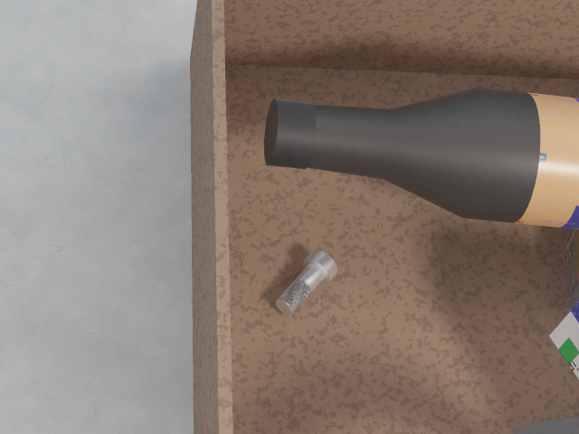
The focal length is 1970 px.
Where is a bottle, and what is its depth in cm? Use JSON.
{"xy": [447, 151], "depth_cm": 87.2}
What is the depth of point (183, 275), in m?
0.93
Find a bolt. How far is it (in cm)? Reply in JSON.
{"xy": [308, 280], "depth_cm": 91.8}
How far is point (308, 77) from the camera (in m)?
1.00
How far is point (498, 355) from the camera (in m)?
0.92
